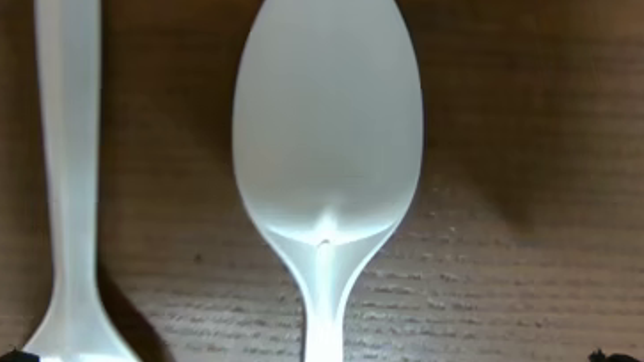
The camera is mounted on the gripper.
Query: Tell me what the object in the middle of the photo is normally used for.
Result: It is a spoon, normally used for scooping up and eating food.
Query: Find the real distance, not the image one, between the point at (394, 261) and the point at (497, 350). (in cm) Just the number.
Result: 3.2
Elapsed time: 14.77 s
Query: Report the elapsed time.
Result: 14.77 s
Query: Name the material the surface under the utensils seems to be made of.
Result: Wood or wood-look laminate
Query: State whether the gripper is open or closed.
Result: The gripper is open, with its dark tips far apart at the bottom corners.
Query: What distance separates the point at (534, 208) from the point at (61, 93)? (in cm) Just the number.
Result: 10.0
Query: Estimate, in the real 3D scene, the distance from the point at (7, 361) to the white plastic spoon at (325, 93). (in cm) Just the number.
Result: 7.2
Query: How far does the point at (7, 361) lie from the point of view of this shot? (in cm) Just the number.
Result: 8.7
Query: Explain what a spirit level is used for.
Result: A spirit level is used to check whether a surface is perfectly horizontal or vertical.
